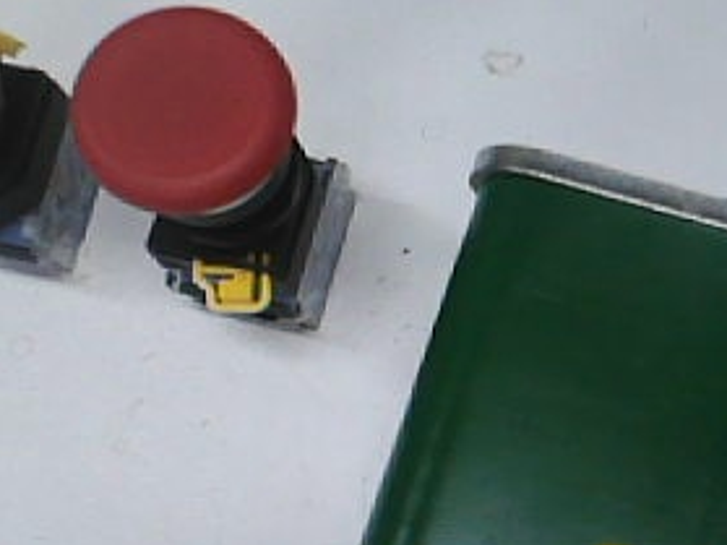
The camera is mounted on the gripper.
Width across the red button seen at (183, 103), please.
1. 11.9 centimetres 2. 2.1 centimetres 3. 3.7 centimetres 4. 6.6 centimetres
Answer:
3
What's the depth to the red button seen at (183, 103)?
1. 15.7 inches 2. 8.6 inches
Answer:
2
